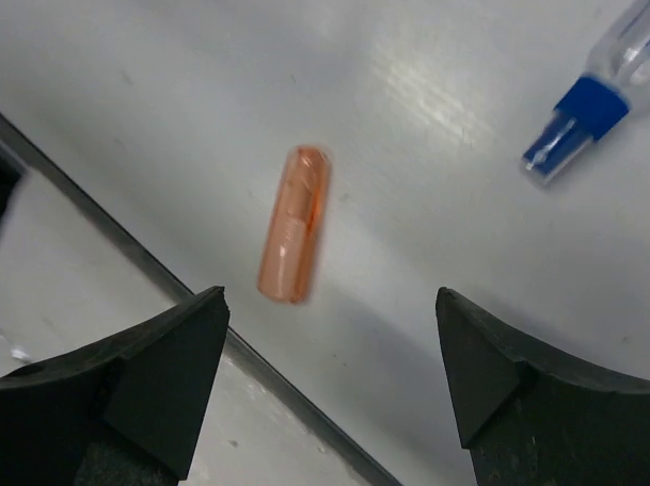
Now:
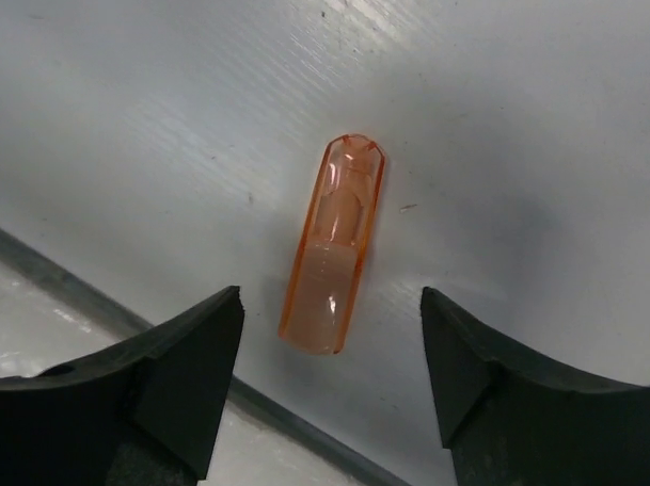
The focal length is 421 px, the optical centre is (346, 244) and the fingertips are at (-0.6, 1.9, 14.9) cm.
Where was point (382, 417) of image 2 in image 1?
[331, 370]
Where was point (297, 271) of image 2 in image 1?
[270, 238]
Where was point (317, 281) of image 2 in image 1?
[279, 245]
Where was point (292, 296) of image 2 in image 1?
[266, 257]
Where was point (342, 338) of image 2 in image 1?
[296, 290]
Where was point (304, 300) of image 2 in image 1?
[272, 259]
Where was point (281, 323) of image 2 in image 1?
[259, 277]
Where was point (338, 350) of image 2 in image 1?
[295, 300]
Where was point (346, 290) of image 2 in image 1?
[298, 253]
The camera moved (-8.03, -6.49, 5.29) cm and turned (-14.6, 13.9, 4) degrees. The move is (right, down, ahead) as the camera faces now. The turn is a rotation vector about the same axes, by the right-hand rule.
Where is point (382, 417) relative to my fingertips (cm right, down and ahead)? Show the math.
Same point in image 1: (331, 370)
Lens distortion: small
Corrected for the turn = (331, 370) rotated by (14.6, -13.9, -4) degrees = (233, 266)
Disparity in y = 266 - 417 = -151 px
Pixels from centre = 266 - 244 = 22 px
Depth = (focal length × move down - pixels from centre × move ahead) / disparity = (421 × (-6.49) - 22 × 5.29) / (-151) = (-2732.29 - 116.38) / (-151) = -2848.67 / (-151) = 18.9 cm
Right of the camera = (x - centre x) × depth / focal length = (382 - 346) × 18.9 / 421 = 1.6 cm
Down from the camera = (y - centre y) × depth / focal length = (417 - 244) × 18.9 / 421 = 7.8 cm
Offset = (right, down, depth) - fingertips = (1.6, 7.8, 18.9) - (-0.6, 1.9, 14.9) = (2.2, 5.9, 4.0) cm
If I closed now, would that point be between the fingertips? no
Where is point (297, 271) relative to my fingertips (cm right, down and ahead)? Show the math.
Same point in image 1: (270, 238)
Lens distortion: small
Corrected for the turn = (270, 238) rotated by (14.6, -13.9, -4) degrees = (147, 132)
Disparity in x = 147 - 297 = -150 px
Pixels from centre = 147 - 346 = -199 px
Depth = (focal length × move right - pixels from centre × move ahead) / disparity = (421 × (-8.03) - (-199) × 5.29) / (-150) = (-3380.63 - (-1052.71)) / (-150) = -2327.92 / (-150) = 15.5 cm
Right of the camera = (x - centre x) × depth / focal length = (297 - 346) × 15.5 / 421 = -1.8 cm
Down from the camera = (y - centre y) × depth / focal length = (271 - 244) × 15.5 / 421 = 1.0 cm
Offset = (right, down, depth) - fingertips = (-1.8, 1.0, 15.5) - (-0.6, 1.9, 14.9) = (-1.2, -0.9, 0.6) cm
If I closed now, would that point be between the fingertips? maybe
